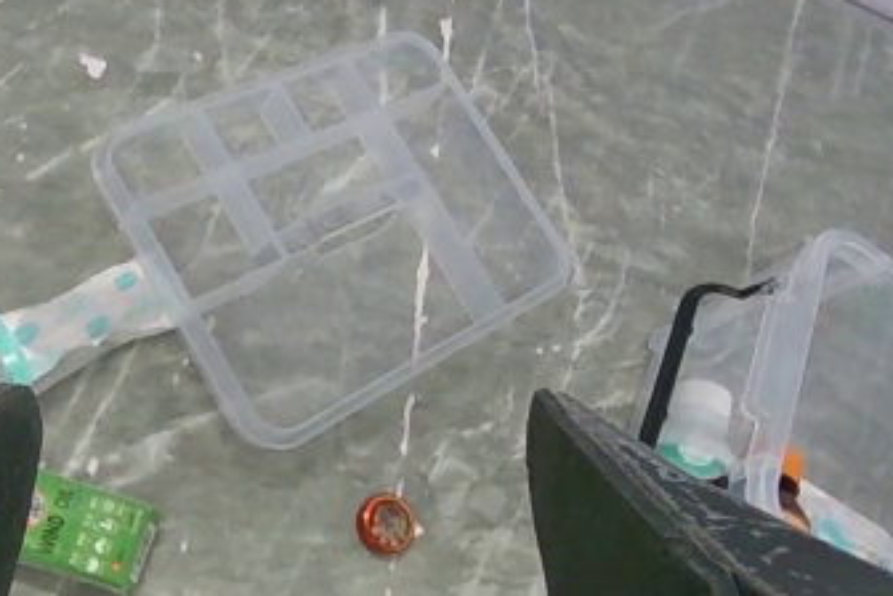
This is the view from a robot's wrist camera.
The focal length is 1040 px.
To approach the green packet seen at x=89, y=530 from its side facing away from the gripper, should you come in from the left or right, in the camera's view?
left
Suppose the image is a map with north at the bottom. Is the green packet seen at x=89, y=530 north of the teal strip packet seen at x=73, y=325?
yes
Drawing a vertical line through the small orange cap seen at x=386, y=520, how many of the teal strip packet seen at x=73, y=325 and the small orange cap seen at x=386, y=520 lie strictly to its right in the picture: none or one?
none
If the arms must not cross, with one working from the image's left and the other from its right, which object goes to the left arm, the small orange cap seen at x=386, y=520 or the green packet seen at x=89, y=530?
the green packet
Which way should the teal strip packet seen at x=73, y=325 be pushed to move it toward the middle of the photo, right or left?
right
